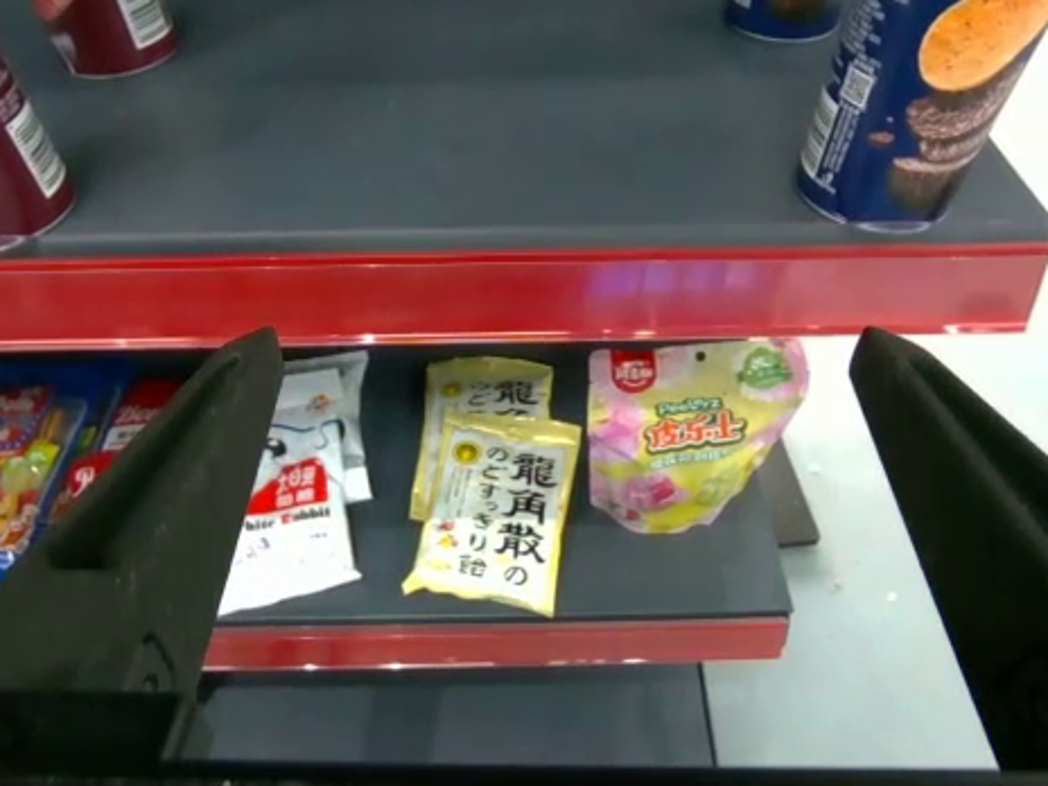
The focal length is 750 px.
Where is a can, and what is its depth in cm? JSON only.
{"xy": [942, 32], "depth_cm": 25.8}
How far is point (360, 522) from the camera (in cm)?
70.8
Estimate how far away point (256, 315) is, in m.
0.324
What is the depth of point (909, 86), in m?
0.273
